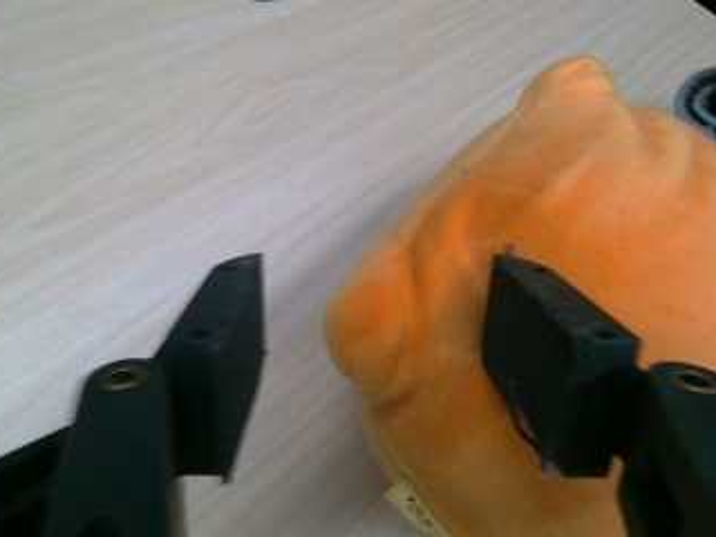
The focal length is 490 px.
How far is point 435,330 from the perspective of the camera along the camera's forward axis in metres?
0.110

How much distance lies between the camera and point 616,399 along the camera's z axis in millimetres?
74

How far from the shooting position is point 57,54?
0.727 feet

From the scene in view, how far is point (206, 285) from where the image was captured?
9.2cm

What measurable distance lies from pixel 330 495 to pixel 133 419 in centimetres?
11.8

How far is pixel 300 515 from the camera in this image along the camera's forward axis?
0.516 feet

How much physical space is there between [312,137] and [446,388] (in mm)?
157

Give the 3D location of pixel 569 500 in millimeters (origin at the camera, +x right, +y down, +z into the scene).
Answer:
(39, 43, 91)

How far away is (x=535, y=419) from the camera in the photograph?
0.273ft

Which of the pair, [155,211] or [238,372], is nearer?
[238,372]

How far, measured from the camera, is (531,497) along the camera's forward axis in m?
0.093

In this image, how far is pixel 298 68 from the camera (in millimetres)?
247

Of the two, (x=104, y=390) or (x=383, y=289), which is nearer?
(x=104, y=390)

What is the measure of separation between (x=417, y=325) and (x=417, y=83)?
184mm

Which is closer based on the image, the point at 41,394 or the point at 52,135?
the point at 41,394

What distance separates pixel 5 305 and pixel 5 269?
15 mm

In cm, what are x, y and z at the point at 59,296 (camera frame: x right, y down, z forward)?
(-11.0, 1.0, 17.3)
